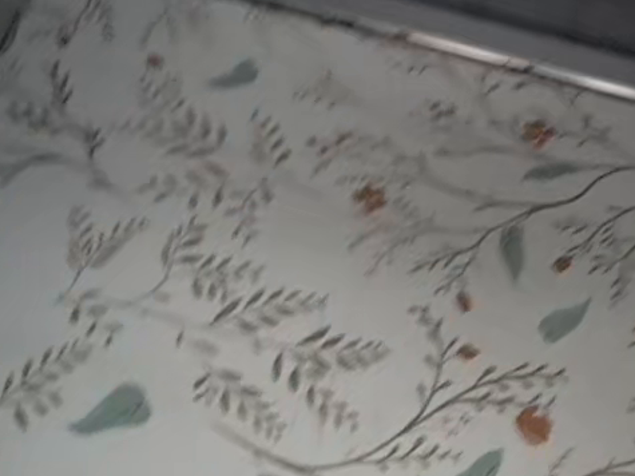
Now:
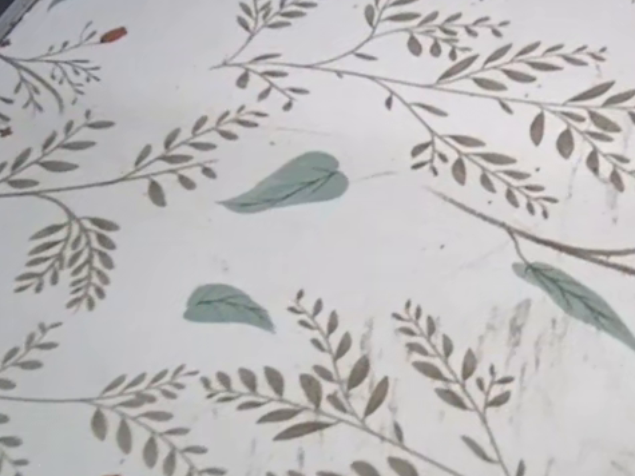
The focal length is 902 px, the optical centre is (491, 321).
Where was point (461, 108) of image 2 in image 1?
[228, 347]
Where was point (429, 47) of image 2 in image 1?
[208, 289]
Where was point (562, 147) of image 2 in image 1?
[291, 383]
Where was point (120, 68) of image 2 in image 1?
out of view
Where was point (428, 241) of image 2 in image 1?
[203, 458]
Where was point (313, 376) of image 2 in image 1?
out of view
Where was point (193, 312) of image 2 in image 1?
out of view
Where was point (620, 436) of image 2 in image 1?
out of view
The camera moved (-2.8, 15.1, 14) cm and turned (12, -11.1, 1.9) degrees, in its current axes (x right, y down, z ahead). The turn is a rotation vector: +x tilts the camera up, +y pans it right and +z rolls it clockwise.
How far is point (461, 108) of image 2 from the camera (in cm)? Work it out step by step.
Match in image 1: (228, 347)
Lens distortion: small, but non-square pixels can throw off triangulation
Estimated depth ≈ 25.0 cm
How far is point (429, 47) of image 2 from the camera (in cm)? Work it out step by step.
Match in image 1: (208, 289)
Lens distortion: small, but non-square pixels can throw off triangulation
Estimated depth ≈ 26.6 cm
